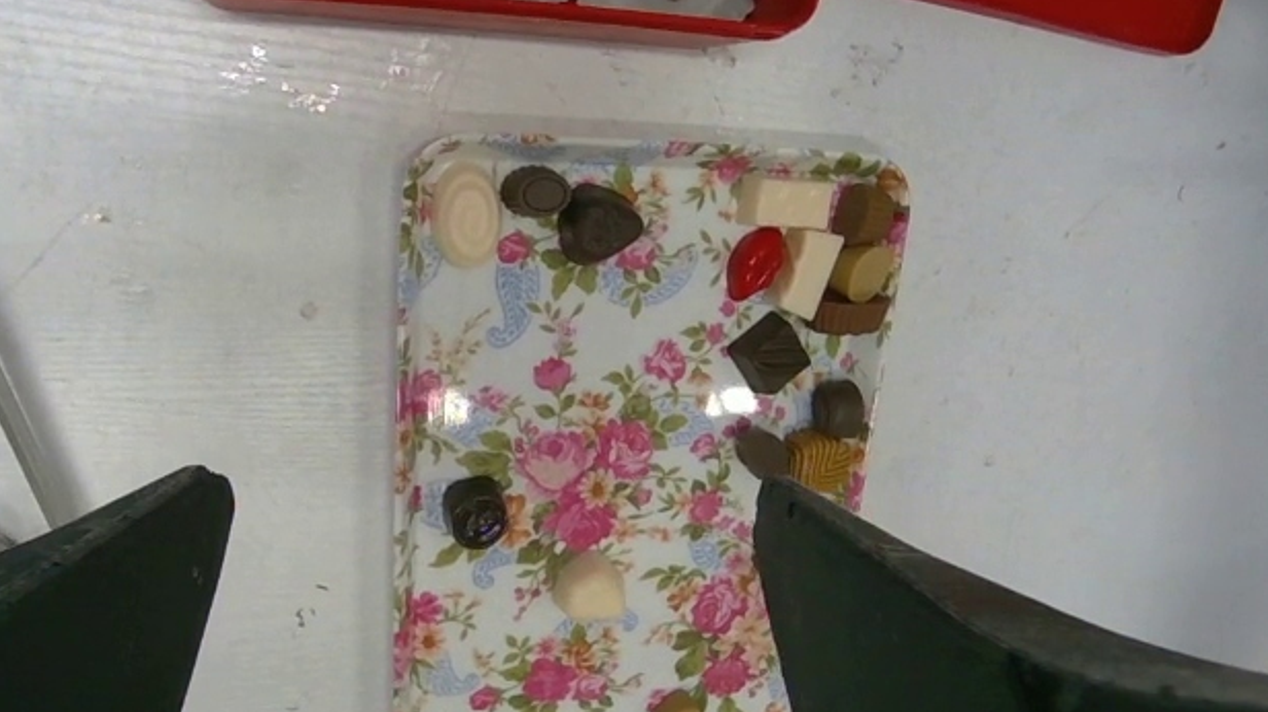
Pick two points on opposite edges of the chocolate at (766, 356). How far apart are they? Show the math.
Real size ~ 2.8 cm
Edge pixels: (743, 376), (796, 333)
Size in the image = sqrt((796 - 743)**2 + (376 - 333)**2) = 68 px
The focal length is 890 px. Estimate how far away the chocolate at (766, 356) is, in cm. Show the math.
Distance from the camera = focal length * real size / size in the image = 890 * 2.8 / 68 = 36.6 cm
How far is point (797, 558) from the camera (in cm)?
12.5
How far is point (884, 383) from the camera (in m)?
0.414
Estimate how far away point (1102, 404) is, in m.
0.451
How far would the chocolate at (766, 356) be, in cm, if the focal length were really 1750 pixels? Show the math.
Distance from the camera = focal length * real size / size in the image = 1750 * 2.8 / 68 = 72.1 cm
